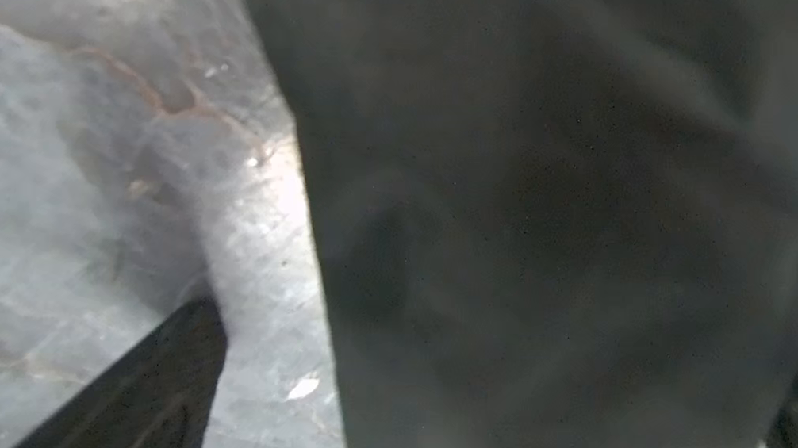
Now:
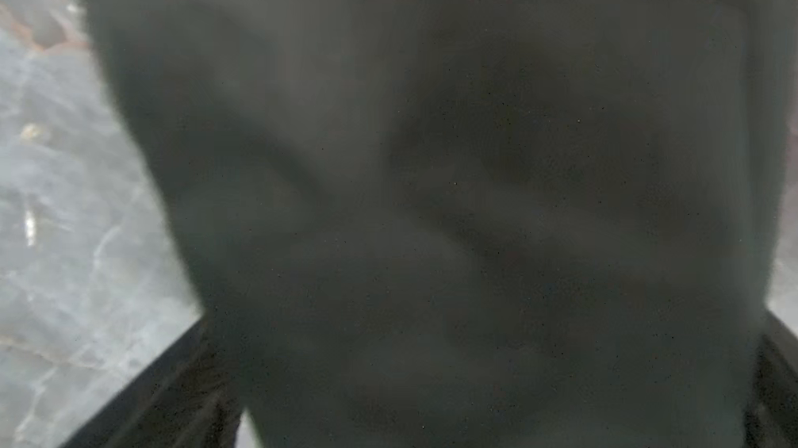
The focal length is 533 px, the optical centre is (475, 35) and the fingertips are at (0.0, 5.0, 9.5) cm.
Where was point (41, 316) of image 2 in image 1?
[109, 353]
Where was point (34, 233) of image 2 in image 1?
[121, 278]
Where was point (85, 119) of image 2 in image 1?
[196, 177]
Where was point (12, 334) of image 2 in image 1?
[75, 370]
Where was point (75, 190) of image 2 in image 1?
[171, 240]
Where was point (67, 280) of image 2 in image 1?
[142, 320]
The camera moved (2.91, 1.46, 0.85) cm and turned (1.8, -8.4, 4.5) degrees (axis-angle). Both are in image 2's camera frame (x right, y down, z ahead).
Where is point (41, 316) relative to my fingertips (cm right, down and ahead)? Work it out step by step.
In image 1: (109, 353)
Lens distortion: small
Corrected for the turn = (109, 353) rotated by (-1.8, 8.4, -4.5) degrees = (233, 373)
Disparity in x = 233 − 41 = 192 px
Pixels from centre = 233 − 475 = -242 px
Depth = (focal length × move right − pixels from centre × move ahead) ÷ disparity = (533 × 2.91 − (-242) × 0.85) ÷ 192 = (1551.03 − (-205.7)) ÷ 192 = 1756.73 ÷ 192 = 9.1 cm
Right of the camera ≈ -7.4 cm
Down from the camera ≈ 4.5 cm
Offset = (right, down, depth) − fingertips = (-7.4, 4.5, 9.1) − (0.0, 5.0, 9.5) = (-7.4, -0.5, -0.4) cm
If I closed now, would that point be between the fingertips? no
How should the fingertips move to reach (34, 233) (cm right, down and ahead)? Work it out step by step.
In image 1: (121, 278)
Lens distortion: small
Corrected for the turn = (121, 278) rotated by (-1.8, 8.4, -4.5) degrees = (239, 301)
Disparity in x = 239 − 34 = 205 px
Pixels from centre = 239 − 475 = -236 px
Depth = (focal length × move right − pixels from centre × move ahead) ÷ disparity = (533 × 2.91 − (-236) × 0.85) ÷ 205 = (1551.03 − (-200.6)) ÷ 205 = 1751.63 ÷ 205 = 8.5 cm
Right of the camera ≈ -7.1 cm
Down from the camera ≈ 3.0 cm
Offset = (right, down, depth) − fingertips = (-7.1, 3.0, 8.5) − (0.0, 5.0, 9.5) = (-7.1, -2.0, -1.0) cm
If I closed now, would that point be between the fingertips? no
